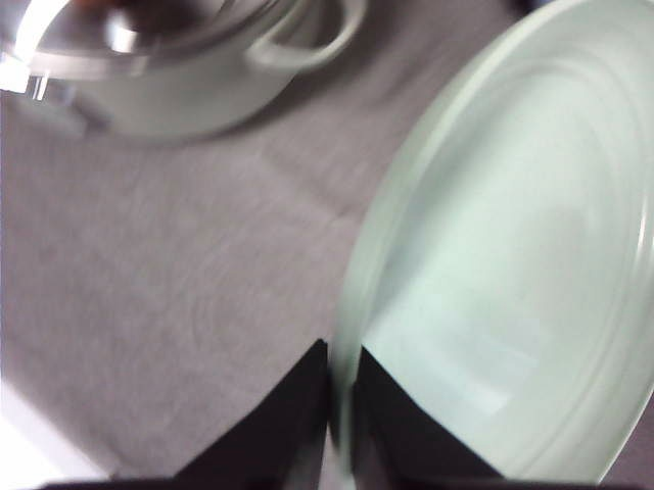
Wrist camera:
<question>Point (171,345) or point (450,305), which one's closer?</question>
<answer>point (450,305)</answer>
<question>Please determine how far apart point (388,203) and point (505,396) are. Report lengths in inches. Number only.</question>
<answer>4.4</answer>
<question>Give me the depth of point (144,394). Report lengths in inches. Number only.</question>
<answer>13.0</answer>
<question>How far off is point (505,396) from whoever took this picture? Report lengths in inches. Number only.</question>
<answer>6.7</answer>
